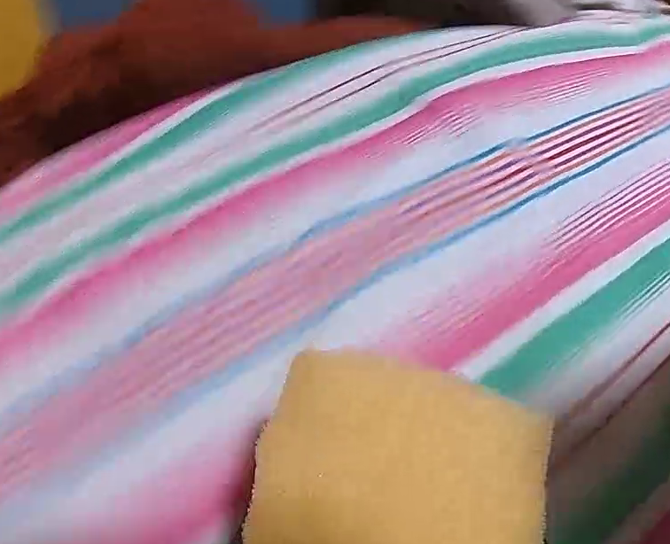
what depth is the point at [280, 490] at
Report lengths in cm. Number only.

9.3

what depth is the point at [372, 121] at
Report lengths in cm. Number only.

24.1

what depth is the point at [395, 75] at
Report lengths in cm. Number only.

26.4

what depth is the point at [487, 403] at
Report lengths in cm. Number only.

10.1

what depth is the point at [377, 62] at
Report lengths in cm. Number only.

27.3

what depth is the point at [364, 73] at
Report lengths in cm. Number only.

26.7

